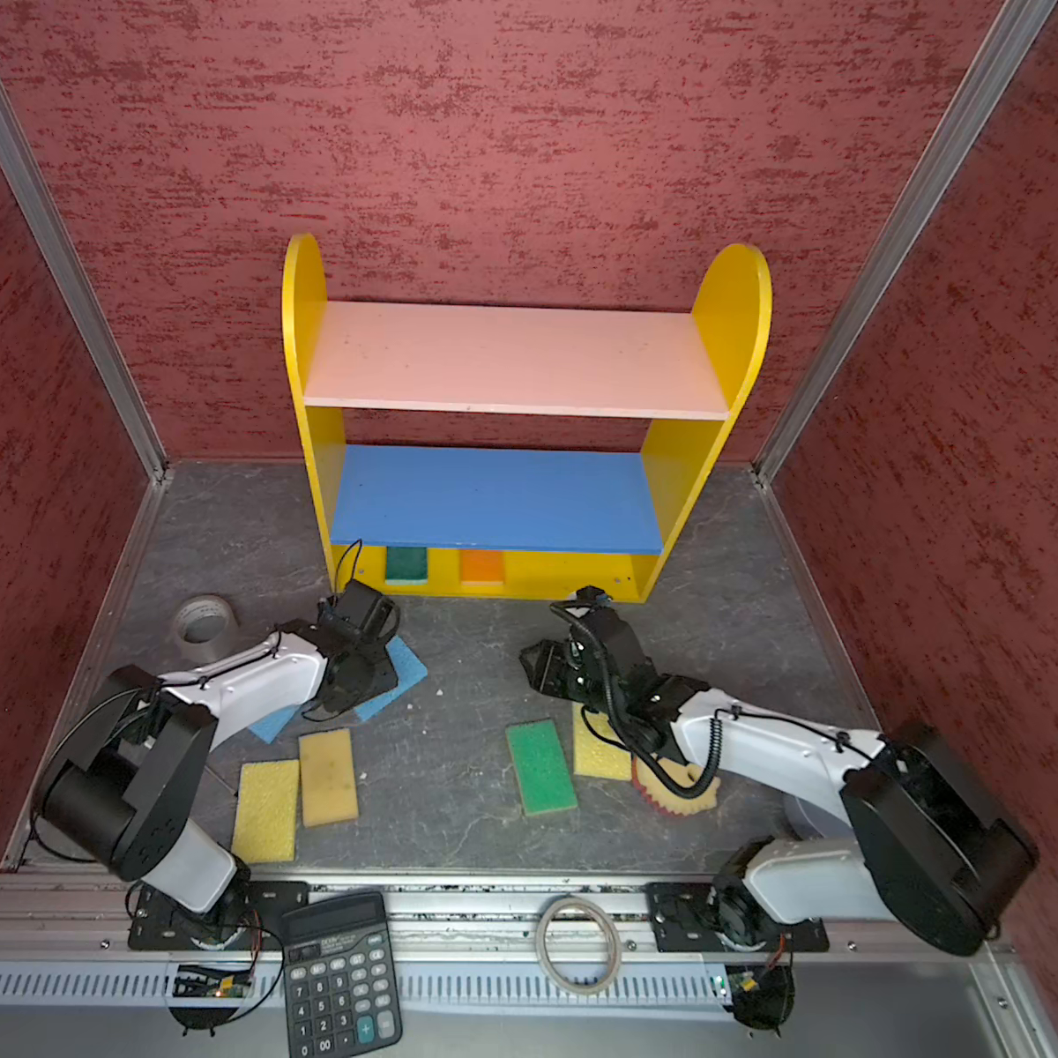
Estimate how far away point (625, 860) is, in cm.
79.9
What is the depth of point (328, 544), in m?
0.941
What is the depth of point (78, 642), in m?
1.021
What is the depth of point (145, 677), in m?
0.492
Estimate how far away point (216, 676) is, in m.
0.531
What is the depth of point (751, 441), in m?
1.231
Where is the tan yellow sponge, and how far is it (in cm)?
(326, 760), 85.8 cm
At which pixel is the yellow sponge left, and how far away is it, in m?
(266, 831), 0.803 m
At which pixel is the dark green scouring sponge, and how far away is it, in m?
(406, 566), 1.056 m
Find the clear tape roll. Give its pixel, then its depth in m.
(200, 620), 1.011 m
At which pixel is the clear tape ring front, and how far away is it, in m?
(558, 980), 0.699 m
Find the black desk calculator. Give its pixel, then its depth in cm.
(338, 951), 70.6 cm
